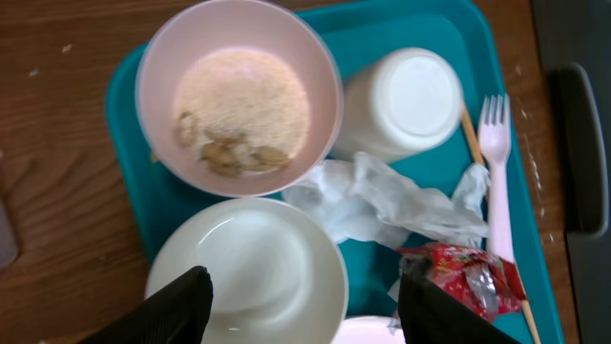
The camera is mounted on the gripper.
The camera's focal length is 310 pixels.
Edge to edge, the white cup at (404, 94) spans 67 mm.
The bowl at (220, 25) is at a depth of 191 mm.
